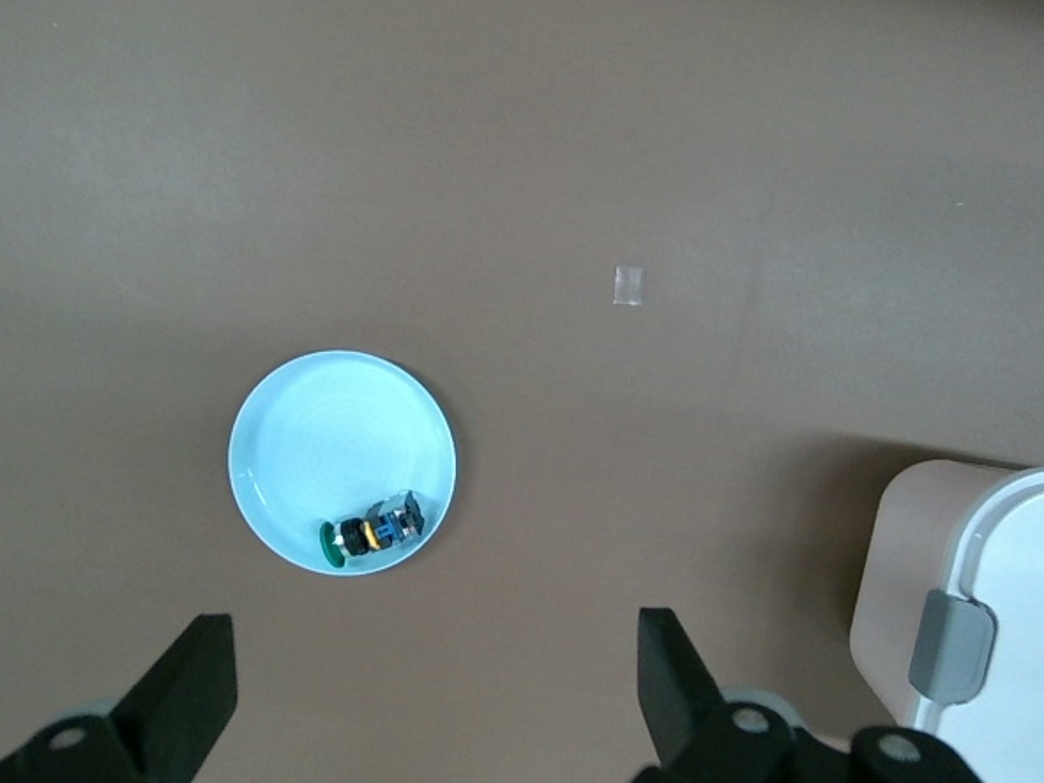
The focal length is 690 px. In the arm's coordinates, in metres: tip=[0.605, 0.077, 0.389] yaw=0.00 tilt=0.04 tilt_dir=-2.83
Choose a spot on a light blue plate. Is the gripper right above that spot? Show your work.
Light blue plate: pixel (340, 430)
Going straight down, the gripper lands at: (492, 393)
Gap right in the image ≈ -0.126 m
Gap up in the image ≈ -0.029 m
Image right, in the arm's axes = (cos(yaw), sin(yaw)) = (cos(0.00), sin(0.00)) = (1.000, 0.000)
Image up, in the arm's axes = (-sin(yaw), cos(yaw)) = (0.000, 1.000)
Move = gap right * image right + gap up * image up = -0.126 * (1.000, 0.000) + (-0.029) * (0.000, 1.000) = (-0.126, -0.029) m
Goal = tip + move = (0.605, 0.077) + (-0.126, -0.029) = (0.479, 0.048) m
Length of the move = sqrt((-0.126)^2 + (-0.029)^2) = 0.129 m
Lined up (within 0.02 m)? 0.129 >= 0.02, so no
